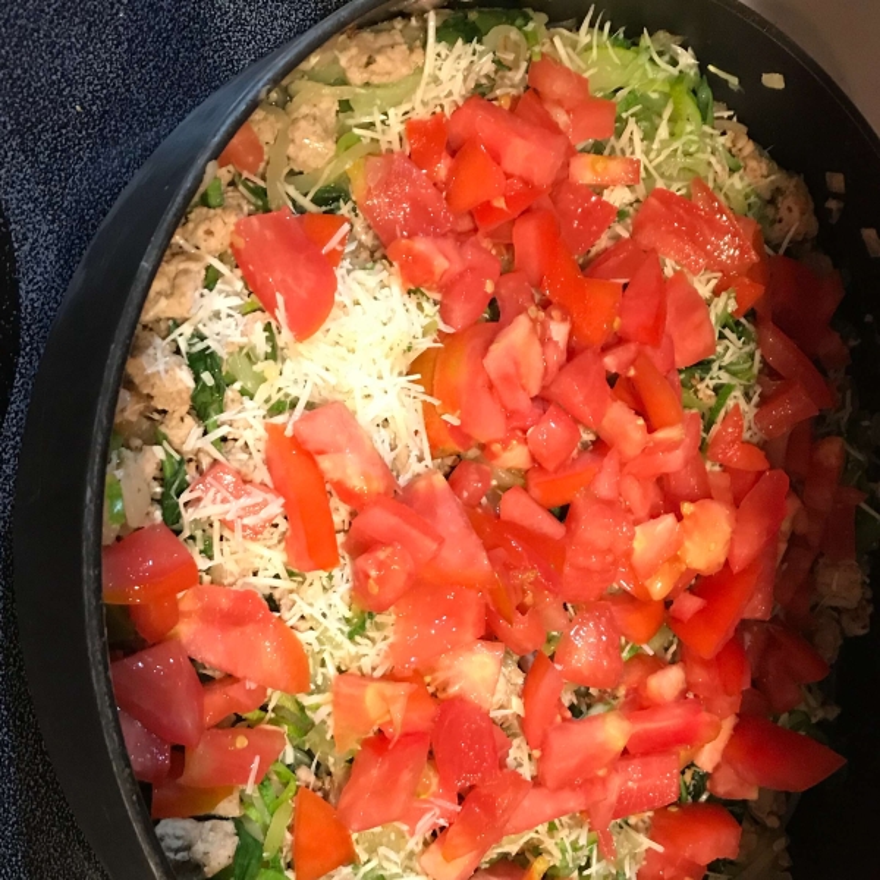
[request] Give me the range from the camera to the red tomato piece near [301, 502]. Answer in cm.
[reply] About 36.3 centimeters
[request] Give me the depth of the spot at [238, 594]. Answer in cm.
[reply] About 35.7 centimeters
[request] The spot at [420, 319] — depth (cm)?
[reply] About 38.7 centimeters
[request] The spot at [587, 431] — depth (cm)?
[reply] About 41.6 centimeters
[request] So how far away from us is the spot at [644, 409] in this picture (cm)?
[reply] About 41.7 centimeters
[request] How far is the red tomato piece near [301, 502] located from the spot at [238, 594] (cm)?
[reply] About 2.8 centimeters
